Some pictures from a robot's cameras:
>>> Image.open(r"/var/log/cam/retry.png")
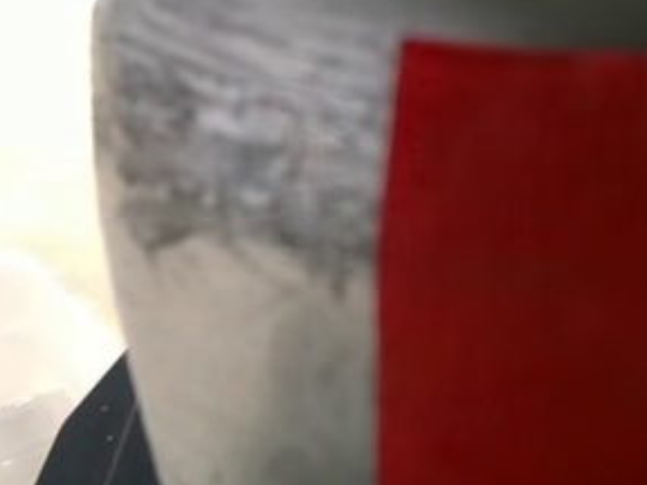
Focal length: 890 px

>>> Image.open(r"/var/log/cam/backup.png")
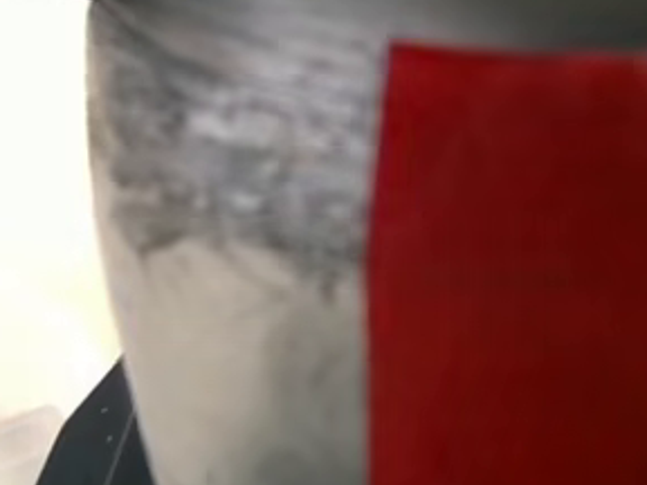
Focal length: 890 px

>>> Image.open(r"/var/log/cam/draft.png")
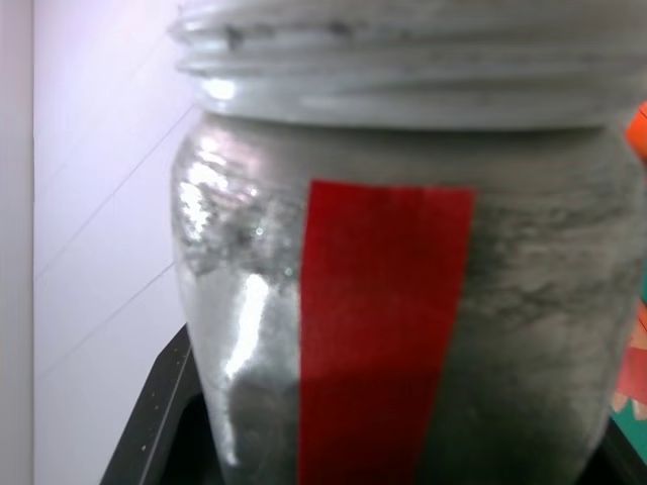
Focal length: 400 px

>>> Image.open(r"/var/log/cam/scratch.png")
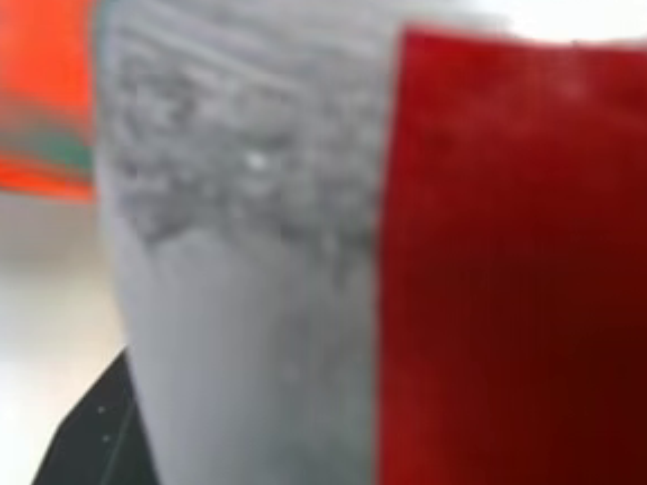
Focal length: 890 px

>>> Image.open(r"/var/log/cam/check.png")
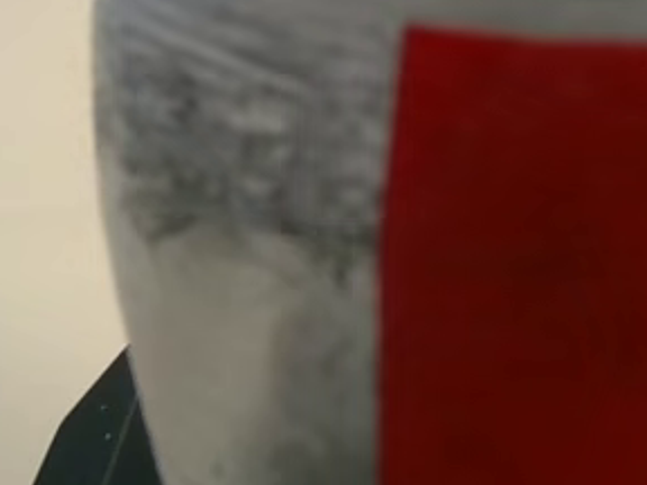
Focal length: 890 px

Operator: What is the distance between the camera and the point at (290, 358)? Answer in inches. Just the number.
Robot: 2.4
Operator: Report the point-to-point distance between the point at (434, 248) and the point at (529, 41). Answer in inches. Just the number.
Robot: 1.2
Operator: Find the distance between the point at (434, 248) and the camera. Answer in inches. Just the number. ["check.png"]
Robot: 2.6
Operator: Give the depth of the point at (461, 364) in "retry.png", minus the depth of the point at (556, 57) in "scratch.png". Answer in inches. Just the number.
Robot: -0.8
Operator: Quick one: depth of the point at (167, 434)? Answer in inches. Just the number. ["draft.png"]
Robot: 2.3
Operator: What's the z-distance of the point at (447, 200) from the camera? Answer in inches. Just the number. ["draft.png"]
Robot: 1.8
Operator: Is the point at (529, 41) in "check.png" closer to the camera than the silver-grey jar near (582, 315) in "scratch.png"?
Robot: No.
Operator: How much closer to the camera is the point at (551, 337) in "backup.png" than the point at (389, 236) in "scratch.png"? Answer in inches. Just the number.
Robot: 0.8
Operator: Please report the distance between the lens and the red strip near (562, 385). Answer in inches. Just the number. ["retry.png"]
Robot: 2.1
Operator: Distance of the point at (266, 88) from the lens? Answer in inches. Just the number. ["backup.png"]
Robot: 2.2
